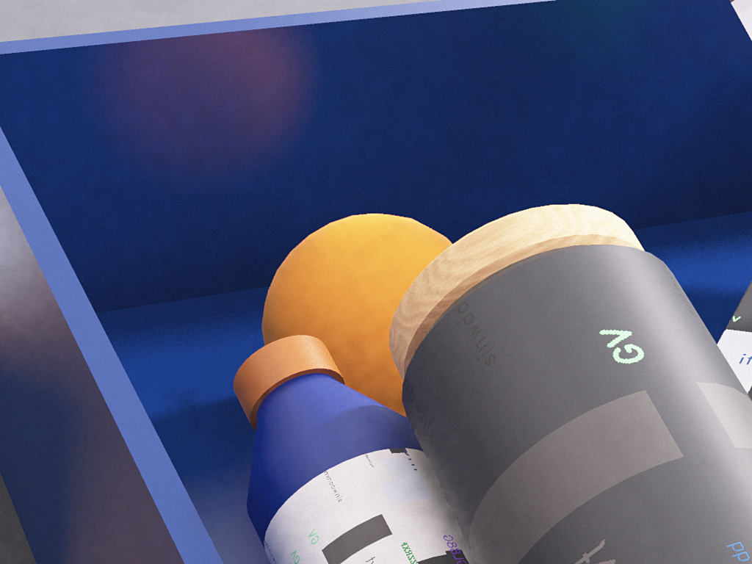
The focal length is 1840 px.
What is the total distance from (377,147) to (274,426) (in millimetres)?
237

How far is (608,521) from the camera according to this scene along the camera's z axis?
42.0 cm

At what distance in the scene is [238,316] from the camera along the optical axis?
726 millimetres

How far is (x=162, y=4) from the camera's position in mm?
2544

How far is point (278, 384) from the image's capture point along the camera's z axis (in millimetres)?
525

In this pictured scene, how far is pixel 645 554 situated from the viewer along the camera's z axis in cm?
41.2

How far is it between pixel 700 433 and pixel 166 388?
295 millimetres

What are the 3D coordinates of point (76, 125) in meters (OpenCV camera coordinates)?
(-0.108, -0.057, 0.666)

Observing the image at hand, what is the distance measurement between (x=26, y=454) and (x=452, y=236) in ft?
0.79

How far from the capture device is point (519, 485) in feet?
1.44

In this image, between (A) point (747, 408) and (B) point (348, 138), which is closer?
(A) point (747, 408)

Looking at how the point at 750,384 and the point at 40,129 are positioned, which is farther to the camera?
the point at 40,129

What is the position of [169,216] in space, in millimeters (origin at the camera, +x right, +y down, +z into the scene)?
(-79, -25, 706)

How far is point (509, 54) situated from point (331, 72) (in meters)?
0.08

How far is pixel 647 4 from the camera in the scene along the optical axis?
743mm

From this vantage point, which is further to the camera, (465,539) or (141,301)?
(141,301)

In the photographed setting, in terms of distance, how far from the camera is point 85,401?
50.7 centimetres
